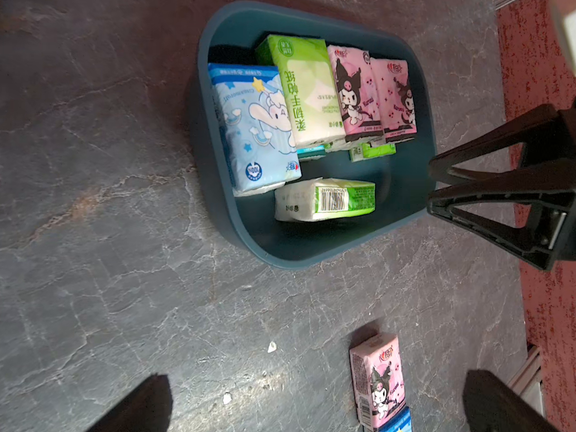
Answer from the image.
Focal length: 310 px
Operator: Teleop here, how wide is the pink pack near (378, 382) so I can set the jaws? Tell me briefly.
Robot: My estimate is 5.5 cm.
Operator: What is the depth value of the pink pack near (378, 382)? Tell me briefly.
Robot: About 30.7 cm.
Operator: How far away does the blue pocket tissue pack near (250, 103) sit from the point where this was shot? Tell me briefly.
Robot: Approximately 19.3 cm.
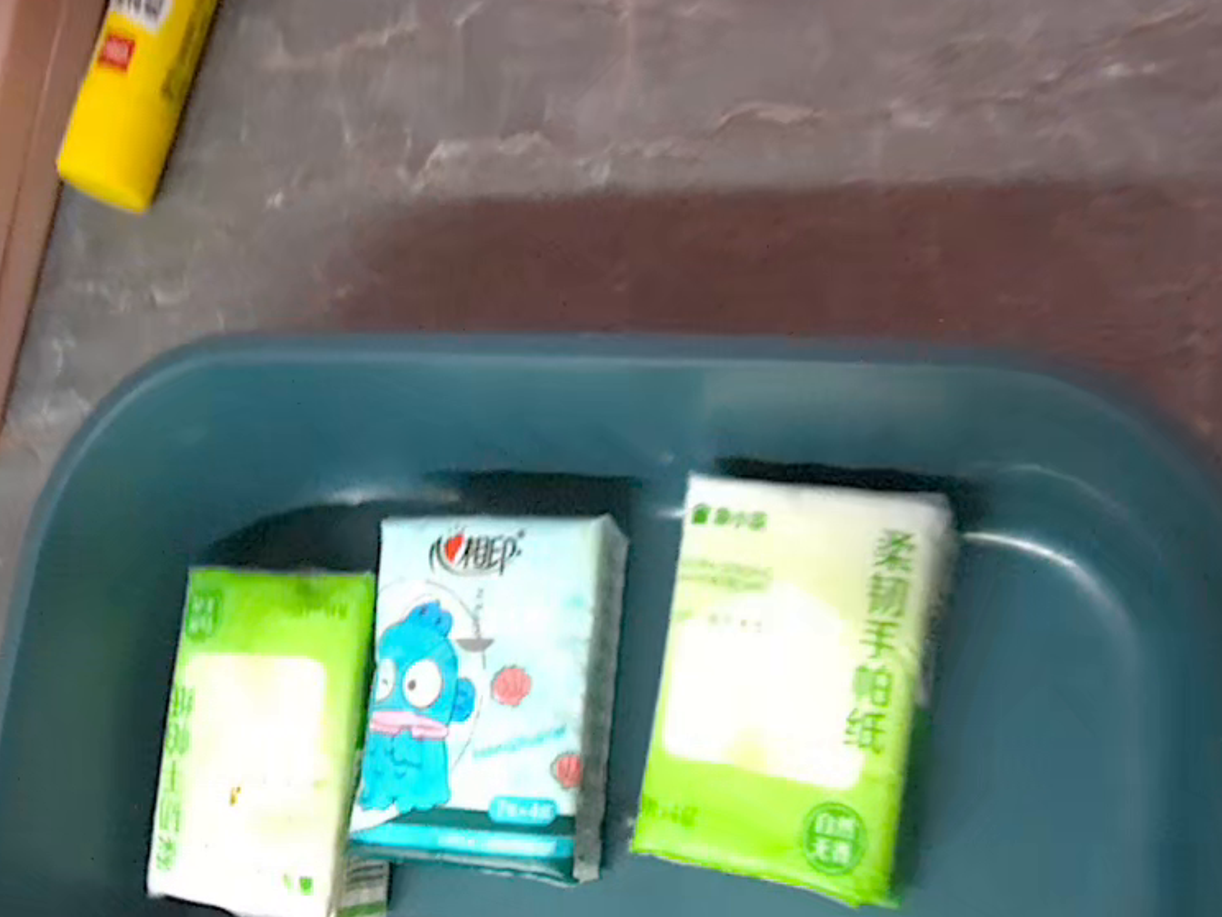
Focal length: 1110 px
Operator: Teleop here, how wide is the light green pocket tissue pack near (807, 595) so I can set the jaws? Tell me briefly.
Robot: My estimate is 5.1 cm.
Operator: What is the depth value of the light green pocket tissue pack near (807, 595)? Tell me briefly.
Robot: About 21.5 cm.
